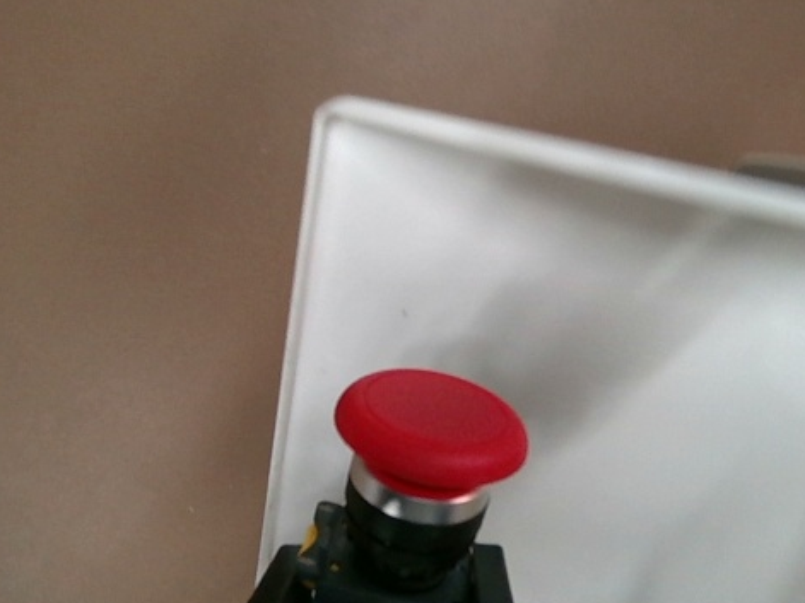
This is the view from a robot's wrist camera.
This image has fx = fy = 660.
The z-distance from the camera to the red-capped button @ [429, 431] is 12.5 centimeters.
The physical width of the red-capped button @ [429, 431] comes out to 3.7 centimeters.
